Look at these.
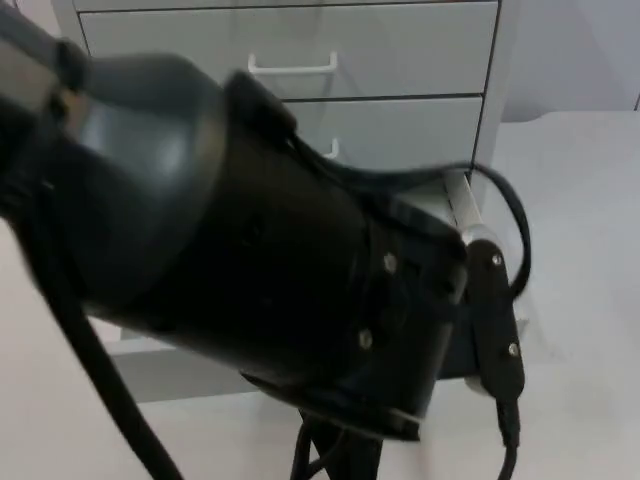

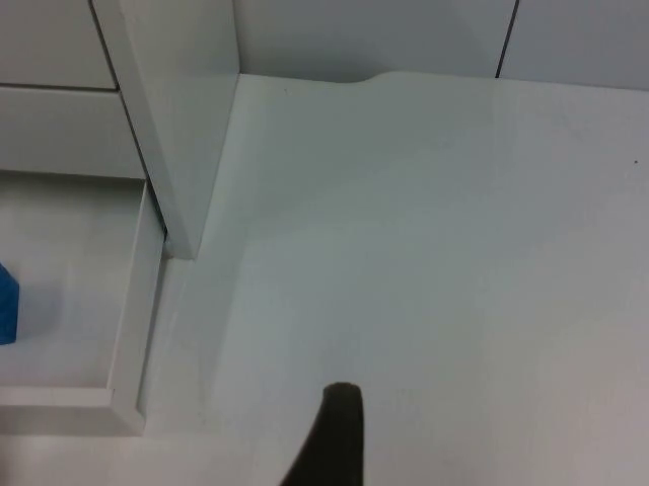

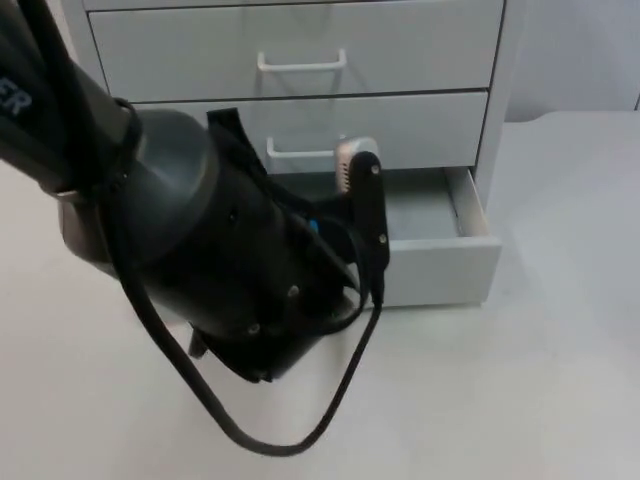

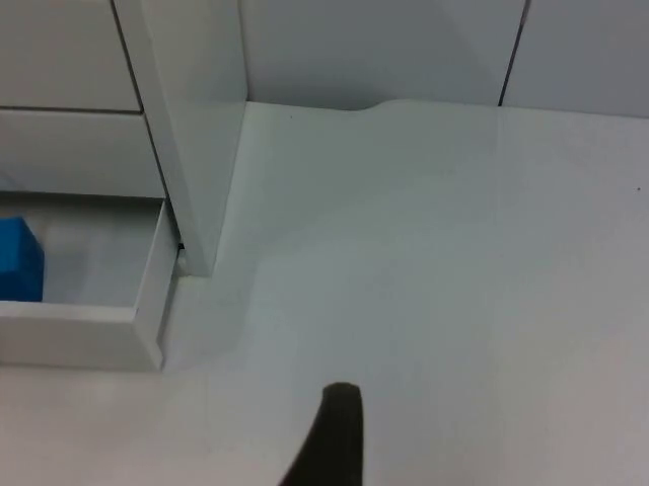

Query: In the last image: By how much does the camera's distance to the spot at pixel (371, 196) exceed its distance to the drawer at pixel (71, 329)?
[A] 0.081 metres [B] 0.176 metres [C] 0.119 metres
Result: [B] 0.176 metres
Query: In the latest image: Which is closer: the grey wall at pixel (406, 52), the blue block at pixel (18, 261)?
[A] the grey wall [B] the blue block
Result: [B] the blue block
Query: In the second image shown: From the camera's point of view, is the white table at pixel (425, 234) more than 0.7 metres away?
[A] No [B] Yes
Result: [A] No
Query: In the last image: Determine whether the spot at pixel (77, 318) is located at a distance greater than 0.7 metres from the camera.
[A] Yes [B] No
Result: [B] No
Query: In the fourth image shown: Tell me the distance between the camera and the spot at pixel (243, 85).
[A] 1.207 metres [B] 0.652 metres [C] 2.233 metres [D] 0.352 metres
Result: [B] 0.652 metres
